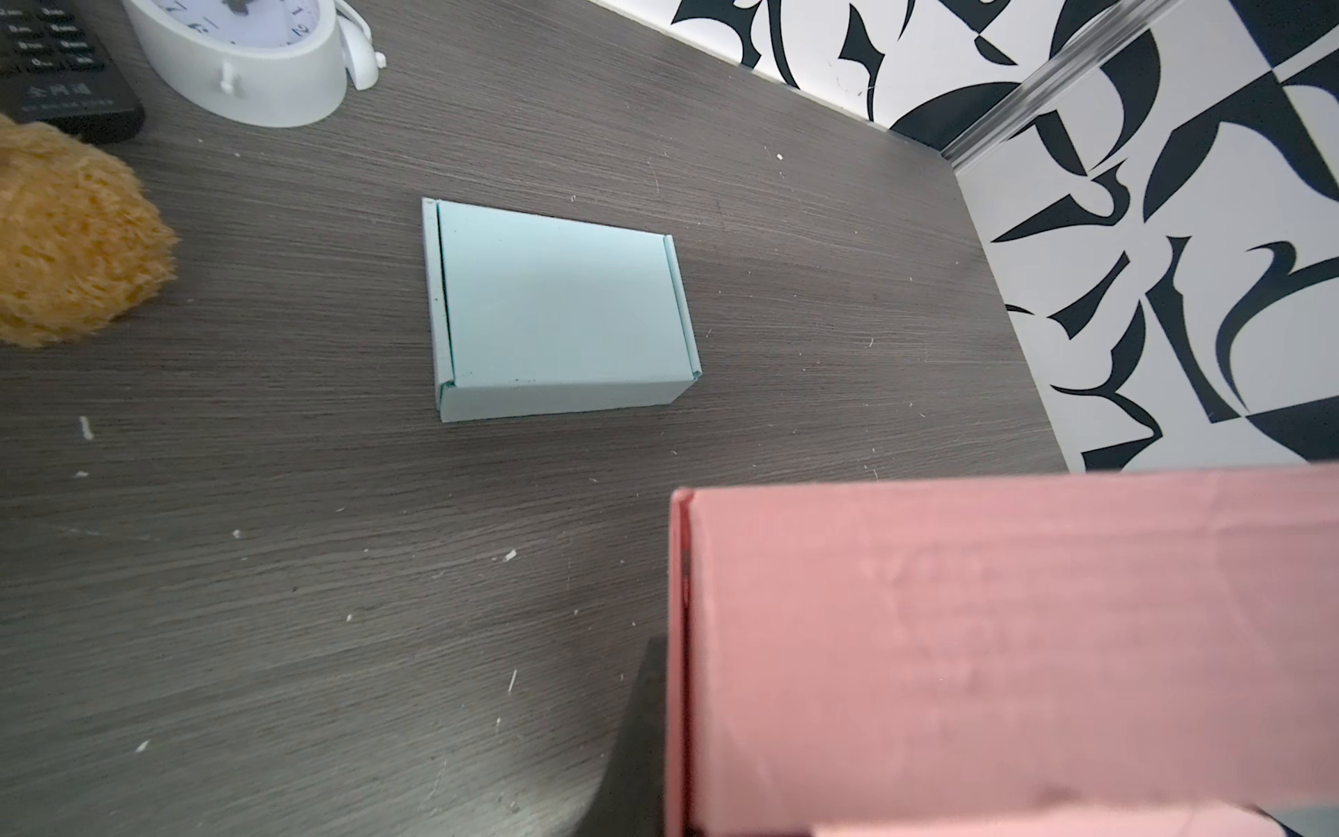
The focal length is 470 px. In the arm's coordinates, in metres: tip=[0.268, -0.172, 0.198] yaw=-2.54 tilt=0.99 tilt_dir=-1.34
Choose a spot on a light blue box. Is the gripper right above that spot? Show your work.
Light blue box: pixel (560, 303)
Going straight down, the gripper lands at: (682, 670)
Error right in the image: about -0.004 m
Error up in the image: about 0.168 m
Image right, in the arm's axes = (cos(yaw), sin(yaw)) = (cos(-2.54), sin(-2.54)) = (-0.824, -0.566)
Image up, in the arm's axes = (-sin(yaw), cos(yaw)) = (0.566, -0.824)
Move = error right * image right + error up * image up = -0.004 * (-0.824, -0.566) + 0.168 * (0.566, -0.824) = (0.098, -0.136) m
New position = tip + move = (0.268, -0.172) + (0.098, -0.136) = (0.366, -0.308) m
Distance to move = sqrt(0.098^2 + (-0.136)^2) = 0.168 m
Lined up (within 0.02 m)? 0.168 >= 0.02, so no
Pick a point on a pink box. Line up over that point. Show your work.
Pink box: pixel (955, 655)
Going straight down, the gripper lands at: (682, 670)
Error right in the image: about 0.010 m
Error up in the image: about 0.004 m
Image right, in the arm's axes = (cos(yaw), sin(yaw)) = (cos(-2.54), sin(-2.54)) = (-0.824, -0.566)
Image up, in the arm's axes = (-sin(yaw), cos(yaw)) = (0.566, -0.824)
Move = error right * image right + error up * image up = 0.010 * (-0.824, -0.566) + 0.004 * (0.566, -0.824) = (-0.006, -0.009) m
New position = tip + move = (0.268, -0.172) + (-0.006, -0.009) = (0.262, -0.181) m
Distance to move = sqrt((-0.006)^2 + (-0.009)^2) = 0.011 m
Lined up before moving (within 0.02 m)? 0.011 < 0.02, so yes
